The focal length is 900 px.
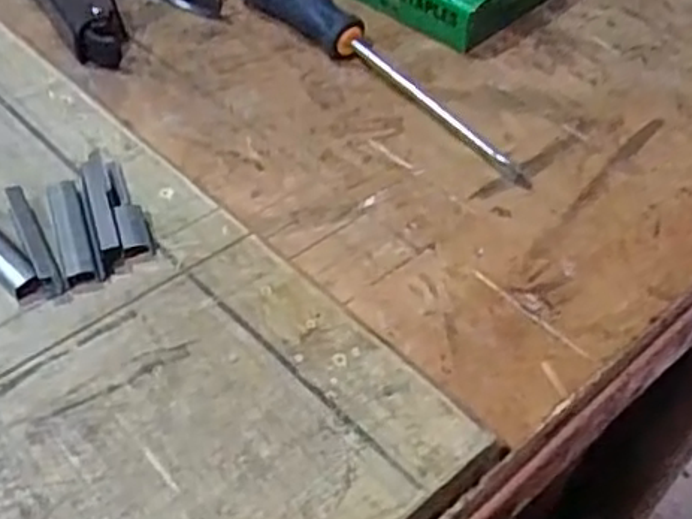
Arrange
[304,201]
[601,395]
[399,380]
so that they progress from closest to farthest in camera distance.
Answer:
1. [399,380]
2. [601,395]
3. [304,201]

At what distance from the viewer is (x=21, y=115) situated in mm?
402

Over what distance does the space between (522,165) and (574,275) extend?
7.7cm

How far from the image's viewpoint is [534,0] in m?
0.559

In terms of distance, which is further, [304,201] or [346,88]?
[346,88]

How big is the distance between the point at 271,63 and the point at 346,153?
86 millimetres

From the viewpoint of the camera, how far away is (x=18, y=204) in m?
0.352

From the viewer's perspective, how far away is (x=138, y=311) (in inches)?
12.87

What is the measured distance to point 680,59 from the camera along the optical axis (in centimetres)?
54.7

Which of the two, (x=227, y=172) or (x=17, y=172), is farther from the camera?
(x=227, y=172)

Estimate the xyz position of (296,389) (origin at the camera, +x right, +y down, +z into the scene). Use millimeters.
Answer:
(-17, 45, 310)

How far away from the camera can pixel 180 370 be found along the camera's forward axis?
0.311 meters

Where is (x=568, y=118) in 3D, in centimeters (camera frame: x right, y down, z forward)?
(12.0, -7.6, 48.7)

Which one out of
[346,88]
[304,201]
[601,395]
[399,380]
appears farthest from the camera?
[346,88]

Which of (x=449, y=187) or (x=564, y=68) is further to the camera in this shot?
(x=564, y=68)

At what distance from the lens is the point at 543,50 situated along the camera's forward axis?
53.7 cm

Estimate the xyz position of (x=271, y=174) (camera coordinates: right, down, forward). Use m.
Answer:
(-0.036, -0.041, 0.425)

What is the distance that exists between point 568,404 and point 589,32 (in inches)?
11.73

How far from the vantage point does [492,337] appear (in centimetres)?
36.7

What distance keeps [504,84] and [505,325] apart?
7.26 inches

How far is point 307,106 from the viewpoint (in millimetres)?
470

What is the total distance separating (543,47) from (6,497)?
402 mm
